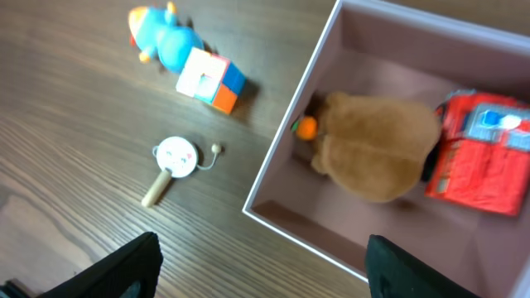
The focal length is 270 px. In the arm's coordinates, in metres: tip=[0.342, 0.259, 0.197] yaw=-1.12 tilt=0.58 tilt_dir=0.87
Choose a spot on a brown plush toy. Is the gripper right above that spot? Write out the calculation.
Brown plush toy: at (376, 136)
Where the gripper would land: (311, 198)
Offset right in the image: about 0.056 m
Offset up in the image: about 0.054 m
Image right, in the arm's axes = (cos(yaw), sin(yaw)) = (cos(-1.12), sin(-1.12)) = (0.436, -0.900)
Image up, in the arm's axes = (-sin(yaw), cos(yaw)) = (0.900, 0.436)
Move = offset right * image right + offset up * image up = 0.056 * (0.436, -0.900) + 0.054 * (0.900, 0.436) = (0.073, -0.027) m
Target = tip + move = (0.342, 0.259) + (0.073, -0.027) = (0.415, 0.232) m
Distance to move = sqrt(0.073^2 + (-0.027)^2) = 0.078 m
Lined up (within 0.02 m)? 0.078 >= 0.02, so no
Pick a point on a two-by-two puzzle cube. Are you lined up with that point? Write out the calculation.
Two-by-two puzzle cube: at (210, 82)
Where the gripper would land: (311, 198)
Offset right in the image: about -0.099 m
Offset up in the image: about 0.121 m
Image right, in the arm's axes = (cos(yaw), sin(yaw)) = (cos(-1.12), sin(-1.12)) = (0.436, -0.900)
Image up, in the arm's axes = (-sin(yaw), cos(yaw)) = (0.900, 0.436)
Move = offset right * image right + offset up * image up = -0.099 * (0.436, -0.900) + 0.121 * (0.900, 0.436) = (0.066, 0.142) m
Target = tip + move = (0.342, 0.259) + (0.066, 0.142) = (0.408, 0.401) m
Distance to move = sqrt(0.066^2 + 0.142^2) = 0.157 m
Lined up (within 0.02 m)? 0.157 >= 0.02, so no
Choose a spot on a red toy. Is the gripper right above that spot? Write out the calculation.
Red toy: at (479, 179)
Where the gripper would land: (311, 198)
Offset right in the image: about 0.128 m
Offset up in the image: about 0.023 m
Image right, in the arm's axes = (cos(yaw), sin(yaw)) = (cos(-1.12), sin(-1.12)) = (0.436, -0.900)
Image up, in the arm's axes = (-sin(yaw), cos(yaw)) = (0.900, 0.436)
Move = offset right * image right + offset up * image up = 0.128 * (0.436, -0.900) + 0.023 * (0.900, 0.436) = (0.077, -0.105) m
Target = tip + move = (0.342, 0.259) + (0.077, -0.105) = (0.419, 0.154) m
Distance to move = sqrt(0.077^2 + (-0.105)^2) = 0.130 m
Lined up (within 0.02 m)? 0.130 >= 0.02, so no
